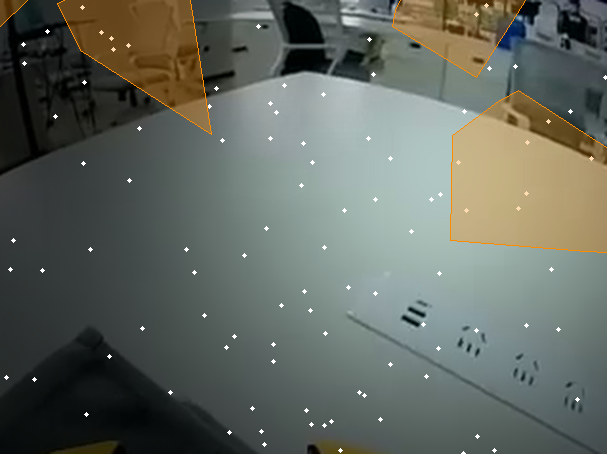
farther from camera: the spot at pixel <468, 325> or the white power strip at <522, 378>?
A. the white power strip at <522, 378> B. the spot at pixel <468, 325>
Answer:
B
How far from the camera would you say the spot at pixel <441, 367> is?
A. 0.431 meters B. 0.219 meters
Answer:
B
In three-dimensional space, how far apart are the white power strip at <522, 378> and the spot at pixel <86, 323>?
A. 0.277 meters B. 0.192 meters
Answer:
A
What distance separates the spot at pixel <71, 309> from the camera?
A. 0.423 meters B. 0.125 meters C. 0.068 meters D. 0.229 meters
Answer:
D
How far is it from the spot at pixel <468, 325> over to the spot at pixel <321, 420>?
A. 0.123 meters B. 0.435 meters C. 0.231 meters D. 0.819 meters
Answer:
A
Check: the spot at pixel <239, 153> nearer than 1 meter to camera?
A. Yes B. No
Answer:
A
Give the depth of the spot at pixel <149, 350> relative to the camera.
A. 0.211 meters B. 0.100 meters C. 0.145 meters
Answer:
A
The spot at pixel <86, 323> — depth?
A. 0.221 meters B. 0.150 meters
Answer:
A
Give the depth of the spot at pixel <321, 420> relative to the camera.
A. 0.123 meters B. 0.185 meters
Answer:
B
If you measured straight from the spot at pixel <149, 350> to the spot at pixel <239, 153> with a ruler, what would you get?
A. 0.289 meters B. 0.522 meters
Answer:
A
